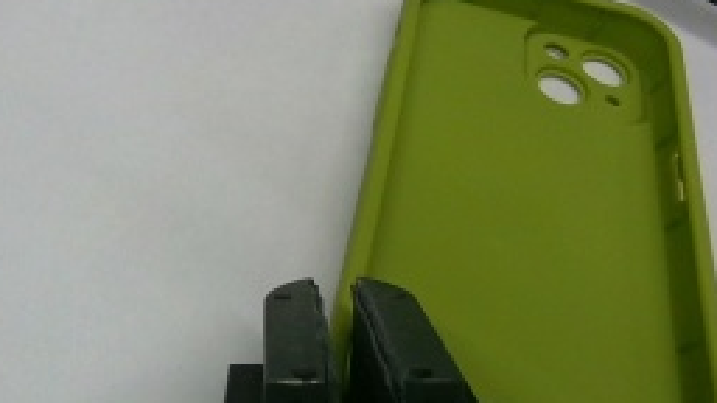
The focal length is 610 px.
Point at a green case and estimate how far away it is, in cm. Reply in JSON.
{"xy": [533, 219], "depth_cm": 13.5}
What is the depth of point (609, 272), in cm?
12.8
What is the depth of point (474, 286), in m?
0.118
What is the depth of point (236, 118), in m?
0.150
